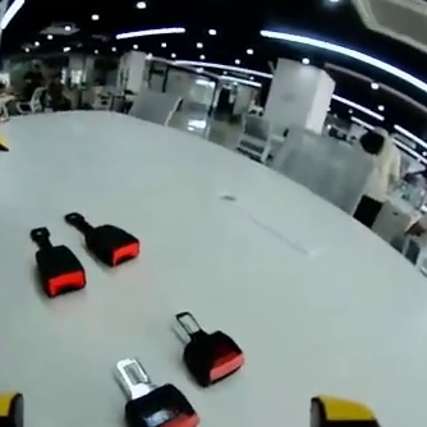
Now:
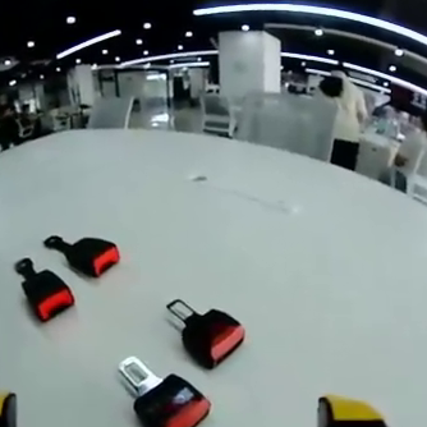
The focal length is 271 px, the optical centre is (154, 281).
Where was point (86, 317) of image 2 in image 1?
[94, 305]
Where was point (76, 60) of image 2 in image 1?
[133, 45]
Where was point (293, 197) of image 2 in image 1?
[312, 241]
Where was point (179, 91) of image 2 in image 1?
[223, 103]
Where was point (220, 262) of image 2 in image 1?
[233, 286]
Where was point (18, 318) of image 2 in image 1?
[24, 288]
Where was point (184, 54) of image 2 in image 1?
[239, 69]
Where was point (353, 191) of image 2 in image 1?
[369, 250]
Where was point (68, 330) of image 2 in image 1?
[73, 313]
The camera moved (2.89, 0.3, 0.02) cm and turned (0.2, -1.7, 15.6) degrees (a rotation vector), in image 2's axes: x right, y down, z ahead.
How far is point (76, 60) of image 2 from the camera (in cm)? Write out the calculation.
In image 1: (133, 45)
Lens distortion: too large to triangulate
Depth by eye: about 482.5 cm
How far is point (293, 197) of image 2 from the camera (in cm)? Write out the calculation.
In image 1: (312, 241)
Lens distortion: too large to triangulate
Depth by eye: about 53.7 cm
